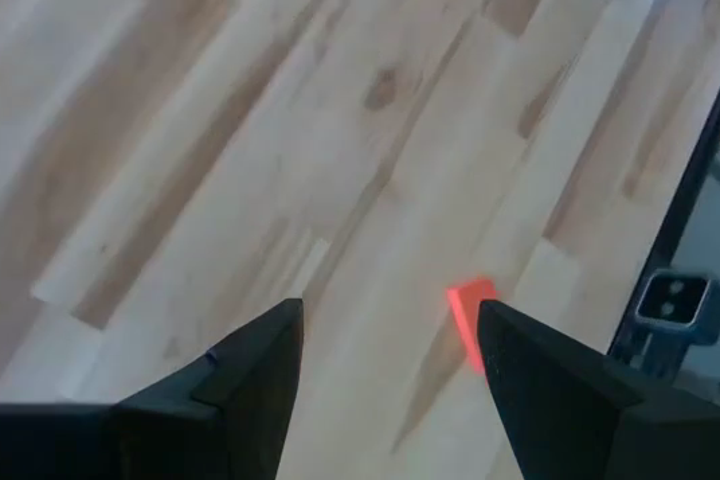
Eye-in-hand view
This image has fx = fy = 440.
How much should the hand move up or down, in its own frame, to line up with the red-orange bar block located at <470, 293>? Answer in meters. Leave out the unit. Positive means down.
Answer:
0.075
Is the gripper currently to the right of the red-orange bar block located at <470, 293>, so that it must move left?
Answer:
No.
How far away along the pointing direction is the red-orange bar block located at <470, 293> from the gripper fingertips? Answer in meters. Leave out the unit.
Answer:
0.169
